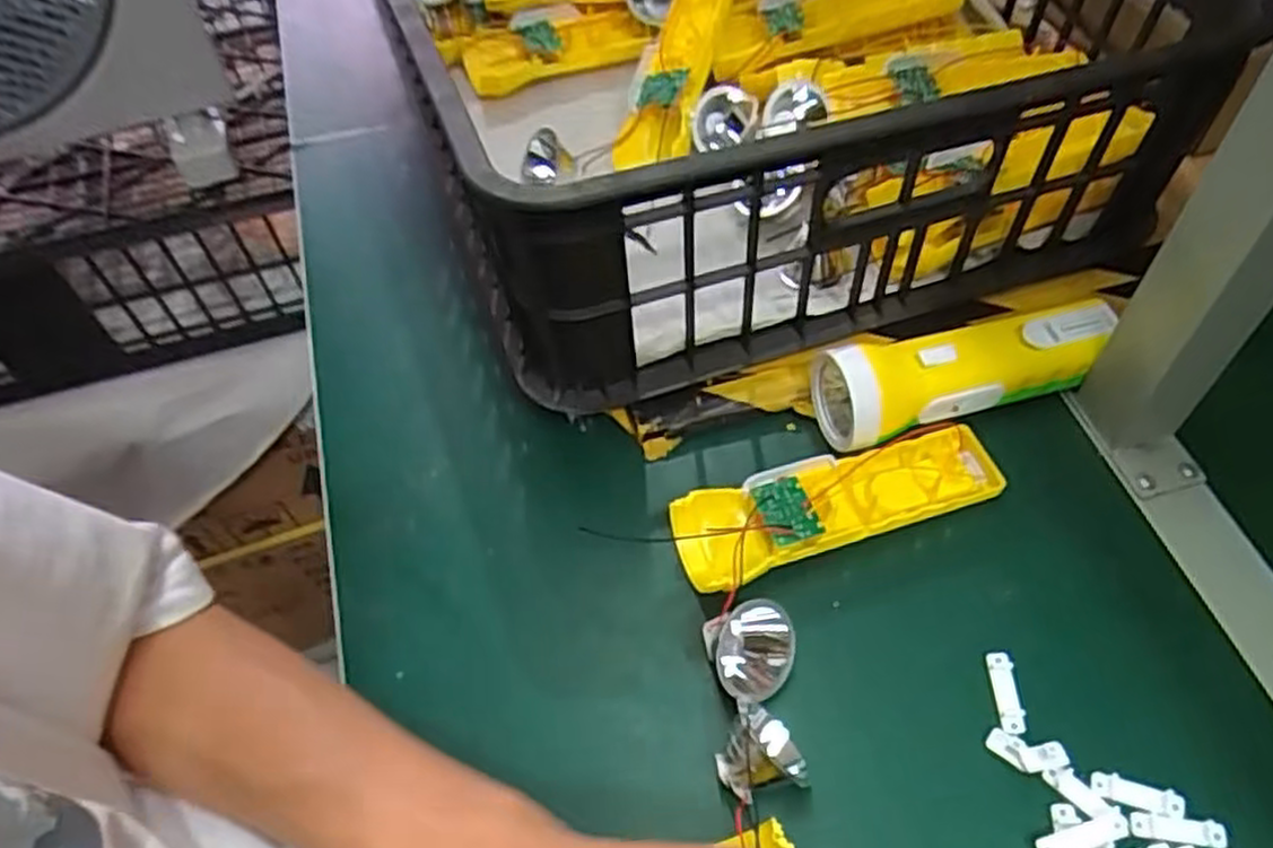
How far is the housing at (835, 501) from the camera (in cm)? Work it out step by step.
Opposite edges: (678, 556), (982, 443)
Real size ~ 16.1 cm
Size in the image = sqrt((982 - 678)**2 + (556 - 443)**2) = 324 px
Focal length ~ 850 px
Depth = focal length * real size / size in the image = 850 * 16.1 / 324 = 42.2 cm
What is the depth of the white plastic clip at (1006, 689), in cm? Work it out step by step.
Opposite edges: (996, 651), (1016, 736)
Real size ~ 3.9 cm
Size in the image = sqrt((1016 - 996)**2 + (736 - 651)**2) = 87 px
Depth = focal length * real size / size in the image = 850 * 3.9 / 87 = 38.1 cm
